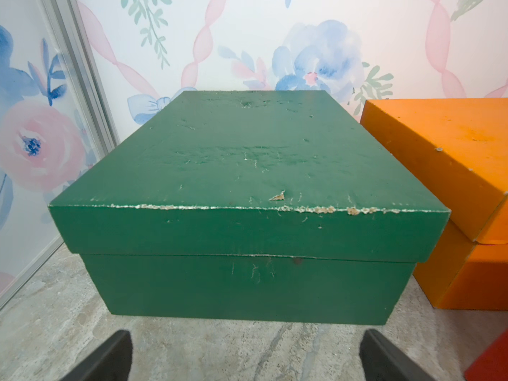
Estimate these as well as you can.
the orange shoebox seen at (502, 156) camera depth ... 19.0 centimetres
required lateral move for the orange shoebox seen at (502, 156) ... right
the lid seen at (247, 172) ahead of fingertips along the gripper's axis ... 10.6 centimetres
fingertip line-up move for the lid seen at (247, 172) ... 0.1 centimetres to the left / 2.6 centimetres up
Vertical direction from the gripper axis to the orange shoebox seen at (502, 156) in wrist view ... up
